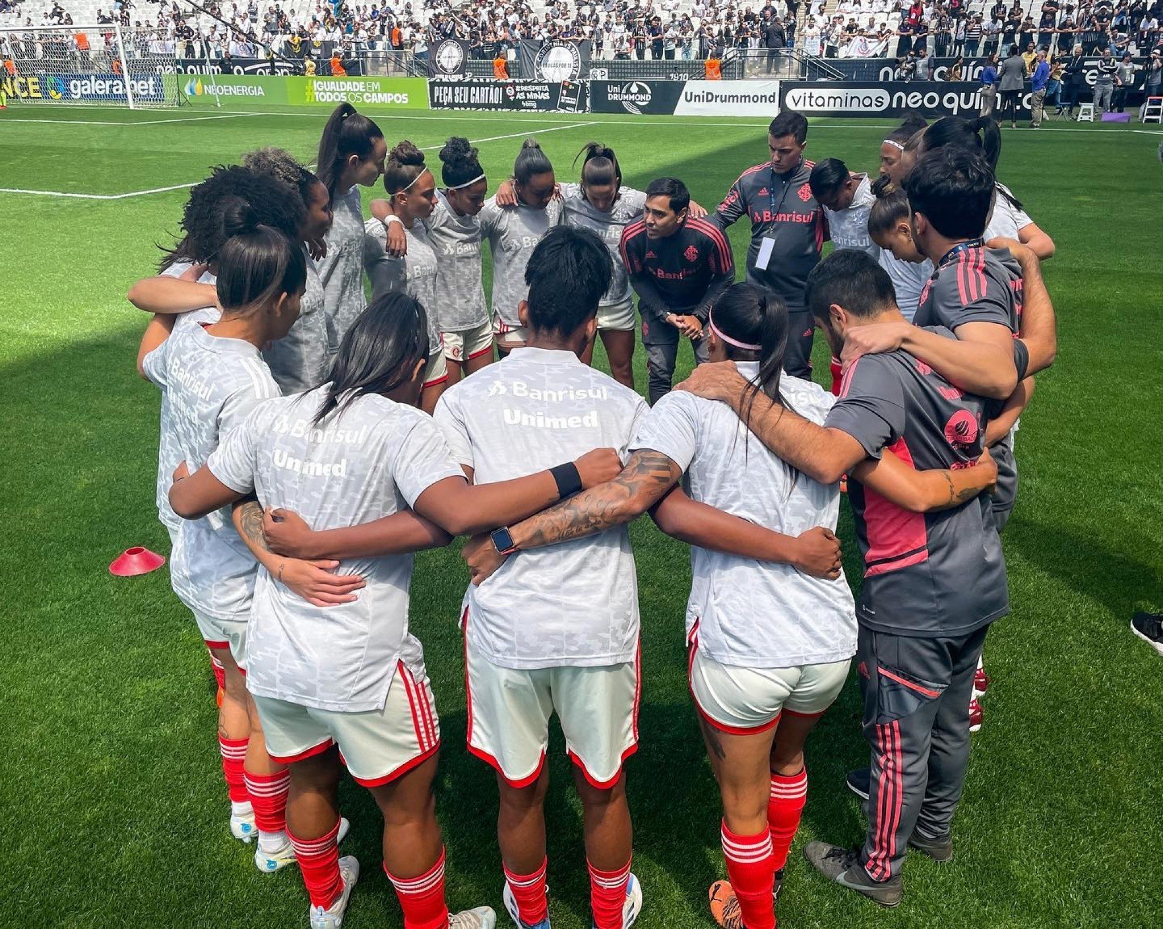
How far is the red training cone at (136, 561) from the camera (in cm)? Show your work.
Edge pixels: (108, 568), (165, 560)
Physical size ~ 36.2 cm
Apparent size = sqrt((165 - 108)**2 + (568 - 560)**2) = 58 px
Focal length ~ 900 px
Distance from the camera = focal length * physical size / apparent size = 900 * 36.2 / 58 = 561.7 cm
